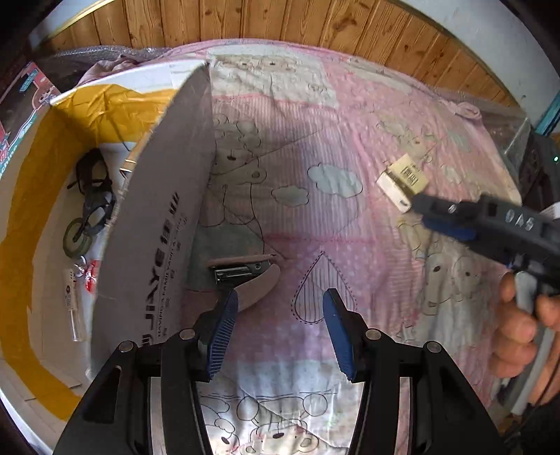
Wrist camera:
Roughly how far is the spot at pixel (414, 136) from the spot at pixel (260, 286) in the actual scene in metres? Tell me briefly.
Answer:
approx 0.369 m
How far away from the viewer does the spot at pixel (406, 280) sit in metres? Answer in a sentence.
Answer:
It's about 0.209 m away.
Need depth of the spot at pixel (414, 136) from the camera. [metres] Answer in a sentence.
Answer:
That's 0.305 m.
Can you tell me whether the spot at pixel (260, 286) or the spot at pixel (316, 167) is closer to the camera? Answer in a sentence.
Answer:
That would be the spot at pixel (260, 286).
Range to the spot at pixel (381, 237) in metres? Answer in a sentence.
Answer:
It's about 0.223 m away.
From the camera's viewpoint, is the spot at pixel (449, 263) closer in than the spot at pixel (198, 174)? (Y/N)
Answer:
N
